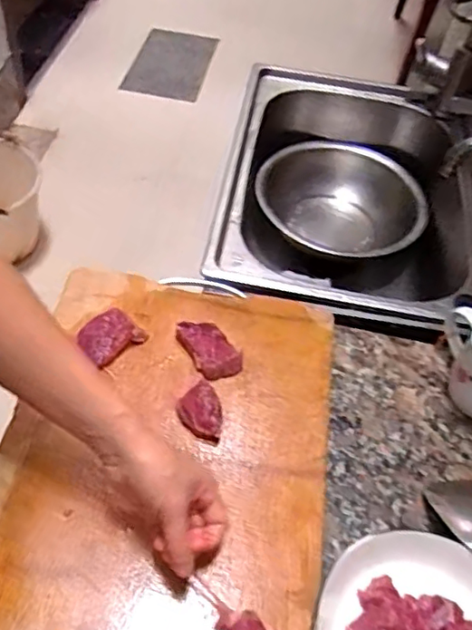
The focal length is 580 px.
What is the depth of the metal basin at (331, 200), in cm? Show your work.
Endpoints: (253, 189), (429, 214)
Real size ≈ 31.3 cm
Apparent size = sqrt((429 - 253)^2 + (214 - 189)^2) = 178 px
Distance from the camera = focal length * real size / apparent size = 580 * 31.3 / 178 = 102.0 cm
